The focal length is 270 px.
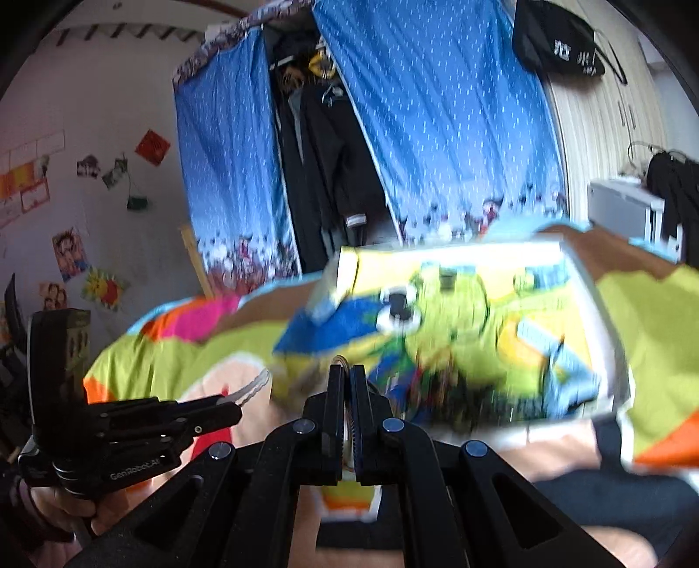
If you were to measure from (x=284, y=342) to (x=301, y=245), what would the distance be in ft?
2.85

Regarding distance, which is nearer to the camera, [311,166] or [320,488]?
[320,488]

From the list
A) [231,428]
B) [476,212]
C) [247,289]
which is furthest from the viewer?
[247,289]

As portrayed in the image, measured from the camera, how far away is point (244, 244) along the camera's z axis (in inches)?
46.32

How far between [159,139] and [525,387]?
3.04m

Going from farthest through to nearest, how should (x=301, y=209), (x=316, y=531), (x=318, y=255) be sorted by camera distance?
(x=318, y=255)
(x=301, y=209)
(x=316, y=531)

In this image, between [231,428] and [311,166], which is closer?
[231,428]

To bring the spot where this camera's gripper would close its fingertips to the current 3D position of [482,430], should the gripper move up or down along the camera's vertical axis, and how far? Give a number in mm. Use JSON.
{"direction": "down", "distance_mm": 70}

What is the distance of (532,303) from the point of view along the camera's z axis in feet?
0.86

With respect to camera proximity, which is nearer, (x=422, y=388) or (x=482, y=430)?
(x=482, y=430)

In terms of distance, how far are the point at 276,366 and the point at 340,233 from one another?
2.957 feet

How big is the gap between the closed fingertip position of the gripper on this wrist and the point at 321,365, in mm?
157

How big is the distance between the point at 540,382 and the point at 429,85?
91.7 cm

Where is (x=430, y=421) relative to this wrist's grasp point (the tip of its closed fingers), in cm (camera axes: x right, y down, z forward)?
(7.4, 6.6, 8.2)

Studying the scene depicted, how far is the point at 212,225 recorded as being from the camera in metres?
1.20

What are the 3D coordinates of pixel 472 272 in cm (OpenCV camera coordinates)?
(17.2, -4.3, 33.0)

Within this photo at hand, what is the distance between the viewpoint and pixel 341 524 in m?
0.18

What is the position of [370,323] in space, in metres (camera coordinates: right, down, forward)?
(0.031, 0.024, 0.327)

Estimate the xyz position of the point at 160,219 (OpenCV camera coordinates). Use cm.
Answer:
(-168.5, -77.2, 193.9)

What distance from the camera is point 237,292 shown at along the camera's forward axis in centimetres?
132.9

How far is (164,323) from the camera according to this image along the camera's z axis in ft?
2.17

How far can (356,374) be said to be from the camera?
0.11 metres

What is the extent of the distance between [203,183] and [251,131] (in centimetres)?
41.1

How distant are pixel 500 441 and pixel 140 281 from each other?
2.48 metres

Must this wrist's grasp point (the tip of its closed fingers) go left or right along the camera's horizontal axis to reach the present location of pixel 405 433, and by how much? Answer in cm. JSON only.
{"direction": "right", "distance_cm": 1.8}

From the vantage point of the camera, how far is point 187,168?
1073mm

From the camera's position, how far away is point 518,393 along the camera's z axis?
0.642ft
